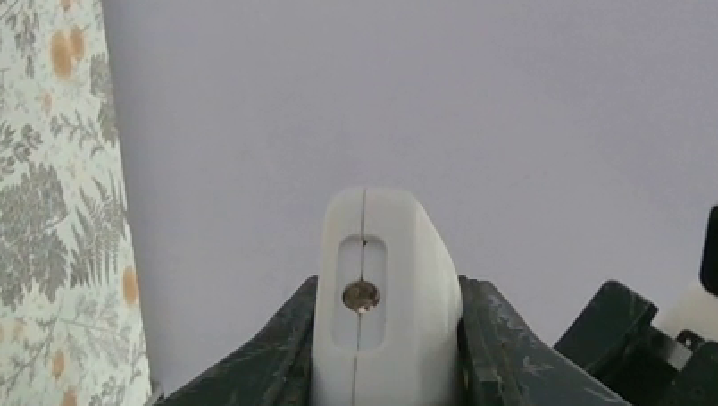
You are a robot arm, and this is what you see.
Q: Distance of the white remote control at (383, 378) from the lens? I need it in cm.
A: The camera is 9.9 cm from the white remote control at (383, 378).
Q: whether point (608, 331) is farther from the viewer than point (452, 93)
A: no
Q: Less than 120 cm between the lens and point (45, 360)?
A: yes
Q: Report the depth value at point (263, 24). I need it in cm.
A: It's roughly 78.5 cm from the lens.
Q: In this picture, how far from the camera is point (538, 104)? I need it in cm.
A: Around 78.3 cm.
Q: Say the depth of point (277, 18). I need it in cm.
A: About 78.3 cm from the camera.
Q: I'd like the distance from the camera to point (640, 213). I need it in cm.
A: 79.4 cm, roughly.
